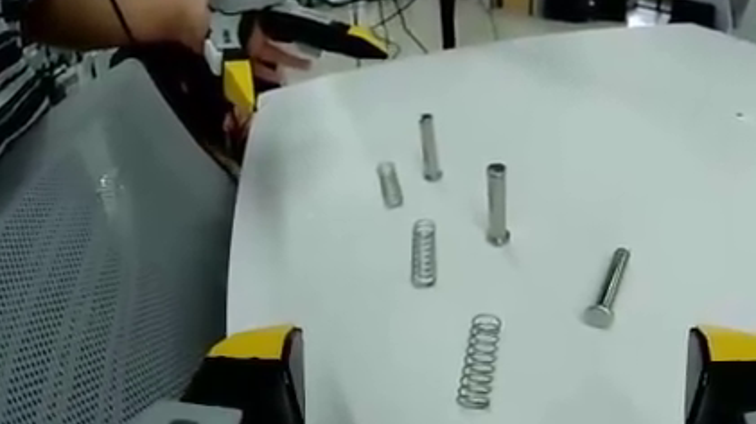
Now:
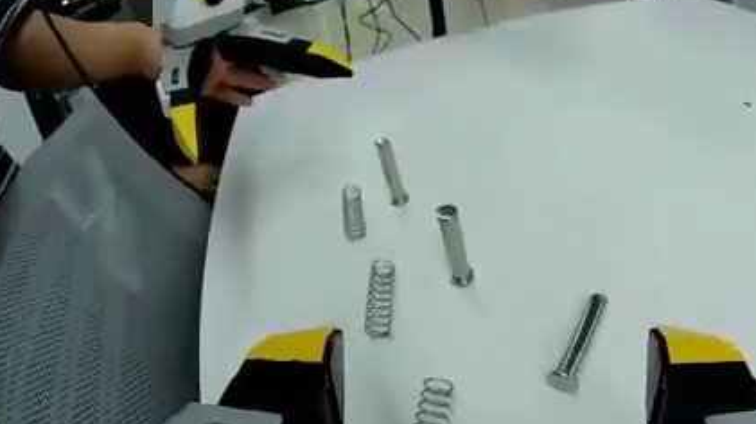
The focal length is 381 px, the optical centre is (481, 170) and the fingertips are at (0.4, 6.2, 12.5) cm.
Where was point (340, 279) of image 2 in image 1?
[380, 240]
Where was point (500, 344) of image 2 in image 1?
[538, 289]
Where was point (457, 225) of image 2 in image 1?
[502, 184]
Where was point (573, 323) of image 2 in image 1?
[601, 272]
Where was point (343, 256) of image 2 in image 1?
[382, 221]
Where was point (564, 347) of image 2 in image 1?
[597, 288]
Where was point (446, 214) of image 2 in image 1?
[496, 171]
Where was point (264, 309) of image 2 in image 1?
[298, 270]
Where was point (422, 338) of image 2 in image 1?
[465, 287]
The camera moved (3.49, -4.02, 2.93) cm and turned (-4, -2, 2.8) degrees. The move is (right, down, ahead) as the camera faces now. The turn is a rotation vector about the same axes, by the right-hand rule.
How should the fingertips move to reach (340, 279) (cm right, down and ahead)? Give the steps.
Same point in image 1: (380, 240)
Lens distortion: too large to triangulate
Depth by eye ≈ 24.2 cm
Right of the camera ≈ -9.7 cm
Down from the camera ≈ 7.5 cm
From the fingertips = (right, down, depth) − fingertips = (-9.7, 7.5, 24.2) − (0.4, 6.2, 12.5) = (-10.1, 1.3, 11.7) cm
Between the fingers? no
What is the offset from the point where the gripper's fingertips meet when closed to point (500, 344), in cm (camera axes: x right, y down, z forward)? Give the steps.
Same point in image 1: (538, 289)
Lens distortion: too large to triangulate
Depth by eye ≈ 19.2 cm
Right of the camera ≈ 1.0 cm
Down from the camera ≈ 9.4 cm
From the fingertips = (right, down, depth) − fingertips = (1.0, 9.4, 19.2) − (0.4, 6.2, 12.5) = (0.6, 3.2, 6.7) cm
Between the fingers? no
